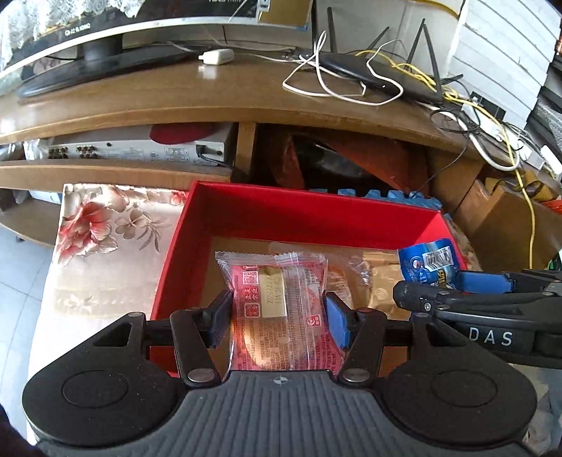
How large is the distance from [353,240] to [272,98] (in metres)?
0.190

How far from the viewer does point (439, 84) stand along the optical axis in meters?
0.375

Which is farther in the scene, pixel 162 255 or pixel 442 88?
pixel 442 88

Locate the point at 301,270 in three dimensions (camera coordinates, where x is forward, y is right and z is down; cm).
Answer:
(14.9, 1.2, 1.9)

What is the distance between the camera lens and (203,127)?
0.321 meters

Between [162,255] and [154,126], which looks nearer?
[162,255]

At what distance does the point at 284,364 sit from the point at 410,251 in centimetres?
11.4

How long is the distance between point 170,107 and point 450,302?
285 millimetres

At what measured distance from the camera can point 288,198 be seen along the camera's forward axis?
25.9 cm

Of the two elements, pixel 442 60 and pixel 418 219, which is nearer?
pixel 418 219

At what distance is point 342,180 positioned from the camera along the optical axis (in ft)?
1.421

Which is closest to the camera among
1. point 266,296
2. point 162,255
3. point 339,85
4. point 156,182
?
point 266,296

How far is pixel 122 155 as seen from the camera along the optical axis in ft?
1.006

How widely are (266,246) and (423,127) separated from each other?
263 mm

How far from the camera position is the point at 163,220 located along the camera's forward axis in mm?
293

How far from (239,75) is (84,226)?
0.295 metres

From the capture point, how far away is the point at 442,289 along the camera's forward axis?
125 millimetres

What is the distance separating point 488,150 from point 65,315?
625mm

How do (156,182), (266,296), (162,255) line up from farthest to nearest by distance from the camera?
(156,182), (162,255), (266,296)

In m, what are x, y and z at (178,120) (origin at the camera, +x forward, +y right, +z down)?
(0.238, -0.105, -0.121)

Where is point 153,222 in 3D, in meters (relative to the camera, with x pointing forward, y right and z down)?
(0.289, -0.153, -0.018)

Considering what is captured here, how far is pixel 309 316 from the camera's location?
13.4 centimetres

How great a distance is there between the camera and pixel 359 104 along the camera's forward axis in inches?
11.65
